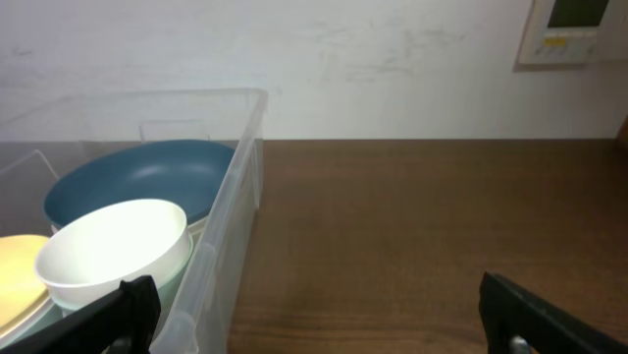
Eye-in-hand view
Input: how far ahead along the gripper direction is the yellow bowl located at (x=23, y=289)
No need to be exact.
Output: 10 cm.
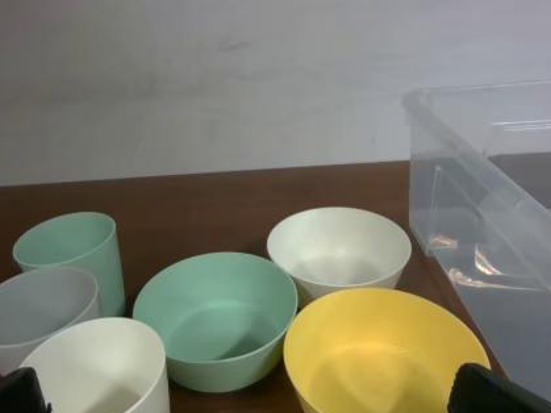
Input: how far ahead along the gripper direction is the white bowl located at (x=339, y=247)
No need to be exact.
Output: 30 cm.
